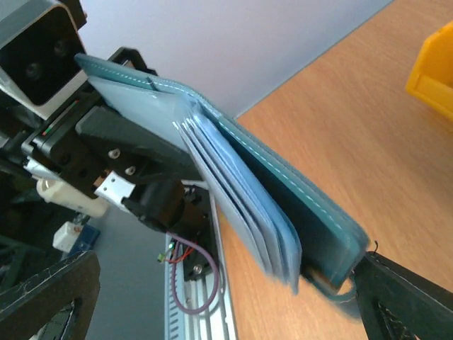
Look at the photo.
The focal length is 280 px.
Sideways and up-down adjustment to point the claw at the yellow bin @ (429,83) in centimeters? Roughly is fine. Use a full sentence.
To face the yellow bin head-on, the hand should translate 25 centimetres to the right and 2 centimetres up.
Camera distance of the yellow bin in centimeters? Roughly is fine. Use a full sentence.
Measured from the camera, the yellow bin is 33 centimetres away.
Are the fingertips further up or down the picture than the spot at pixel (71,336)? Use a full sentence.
In the picture, the fingertips appear further up.
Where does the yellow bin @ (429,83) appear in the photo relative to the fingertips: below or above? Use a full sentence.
In the photo, the yellow bin @ (429,83) is above the fingertips.
